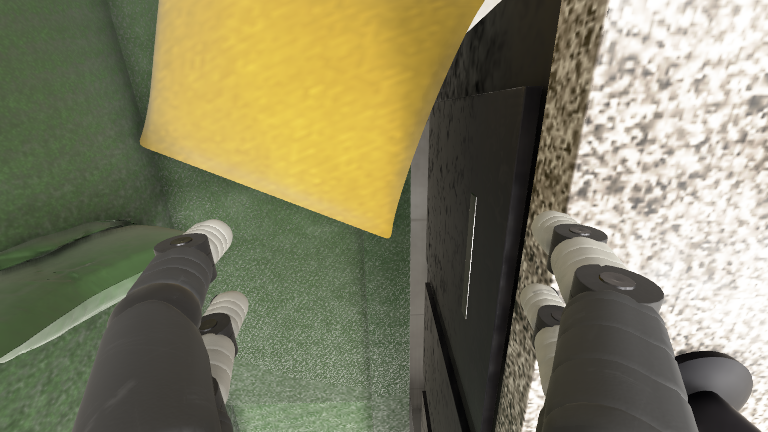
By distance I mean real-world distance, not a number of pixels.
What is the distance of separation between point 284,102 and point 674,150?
427 millimetres

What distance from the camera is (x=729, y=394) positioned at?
296mm

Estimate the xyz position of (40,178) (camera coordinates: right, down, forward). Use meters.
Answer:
(-0.448, -0.049, 0.376)

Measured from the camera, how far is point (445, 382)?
819 millimetres

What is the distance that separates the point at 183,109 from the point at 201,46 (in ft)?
0.328

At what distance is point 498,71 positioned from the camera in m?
0.448

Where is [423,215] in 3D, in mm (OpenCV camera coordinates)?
(170, -2, 1243)

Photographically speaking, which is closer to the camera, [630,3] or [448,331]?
[630,3]

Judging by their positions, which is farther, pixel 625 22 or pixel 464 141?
pixel 464 141

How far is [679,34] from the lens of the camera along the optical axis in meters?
0.198

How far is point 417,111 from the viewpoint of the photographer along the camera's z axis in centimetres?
43.0

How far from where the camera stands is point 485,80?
505 millimetres

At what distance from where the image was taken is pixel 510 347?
359 mm

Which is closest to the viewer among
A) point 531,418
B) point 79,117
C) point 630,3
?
point 630,3

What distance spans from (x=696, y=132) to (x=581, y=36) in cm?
11.5

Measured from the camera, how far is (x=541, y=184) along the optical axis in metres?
0.278

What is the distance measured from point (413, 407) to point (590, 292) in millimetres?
1907

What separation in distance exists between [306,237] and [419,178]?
2.224ft

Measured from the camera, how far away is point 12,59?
1.150ft

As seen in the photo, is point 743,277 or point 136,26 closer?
point 743,277

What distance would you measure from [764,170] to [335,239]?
0.573 metres

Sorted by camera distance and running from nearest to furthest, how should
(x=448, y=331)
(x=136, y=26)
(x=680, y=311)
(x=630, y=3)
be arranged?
(x=630, y=3), (x=680, y=311), (x=136, y=26), (x=448, y=331)

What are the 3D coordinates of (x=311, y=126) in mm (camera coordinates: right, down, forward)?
(-105, -130, 419)
